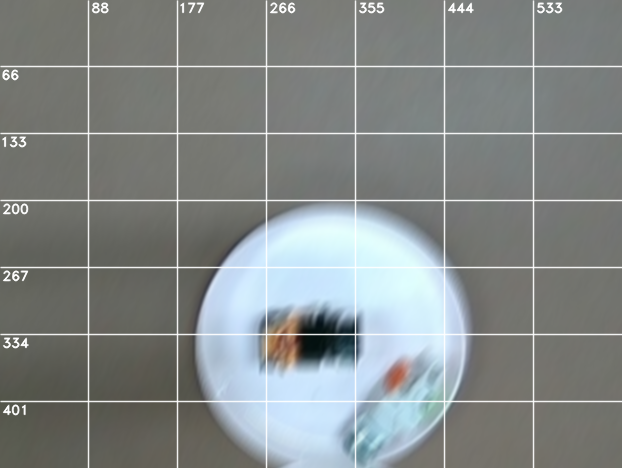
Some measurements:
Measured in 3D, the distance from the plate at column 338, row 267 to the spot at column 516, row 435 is 179 mm.
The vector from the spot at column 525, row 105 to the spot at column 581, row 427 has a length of 235 mm.
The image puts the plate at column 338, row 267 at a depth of 559 mm.
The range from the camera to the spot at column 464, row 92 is 552 mm.
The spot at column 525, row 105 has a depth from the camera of 553 mm.
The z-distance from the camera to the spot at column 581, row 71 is 552 mm.
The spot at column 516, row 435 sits 573 mm from the camera.
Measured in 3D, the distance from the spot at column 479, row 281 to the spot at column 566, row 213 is 78 mm.
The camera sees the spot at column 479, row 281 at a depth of 564 mm.
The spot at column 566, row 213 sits 560 mm from the camera.
